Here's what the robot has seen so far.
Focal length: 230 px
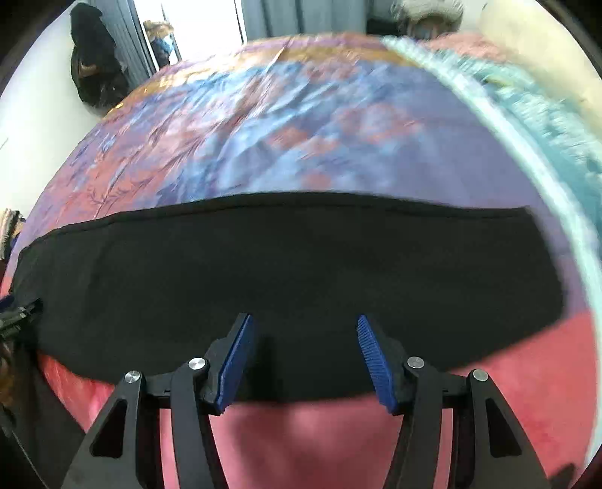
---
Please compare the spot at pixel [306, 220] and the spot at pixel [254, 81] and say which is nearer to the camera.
spot at pixel [306, 220]
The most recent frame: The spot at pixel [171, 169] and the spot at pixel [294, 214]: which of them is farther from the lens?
spot at pixel [171, 169]
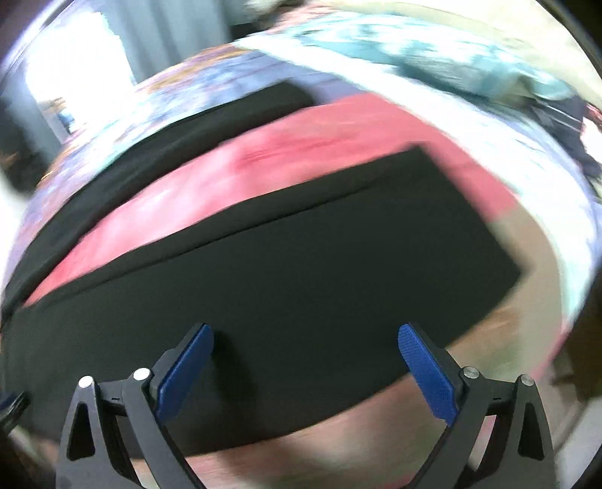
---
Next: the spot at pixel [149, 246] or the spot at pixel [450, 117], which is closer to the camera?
spot at pixel [149, 246]
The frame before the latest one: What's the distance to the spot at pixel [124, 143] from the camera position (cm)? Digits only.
34.8
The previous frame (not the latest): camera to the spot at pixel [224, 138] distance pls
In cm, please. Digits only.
28.0
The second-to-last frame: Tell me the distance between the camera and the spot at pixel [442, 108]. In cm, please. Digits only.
30.4
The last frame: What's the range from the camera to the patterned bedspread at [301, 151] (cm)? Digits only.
19.5
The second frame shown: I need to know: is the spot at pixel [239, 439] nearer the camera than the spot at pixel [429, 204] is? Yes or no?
yes
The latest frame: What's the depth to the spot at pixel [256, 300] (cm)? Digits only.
12.3
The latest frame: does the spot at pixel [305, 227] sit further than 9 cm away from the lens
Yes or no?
yes
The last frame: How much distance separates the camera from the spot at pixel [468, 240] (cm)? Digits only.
12.1
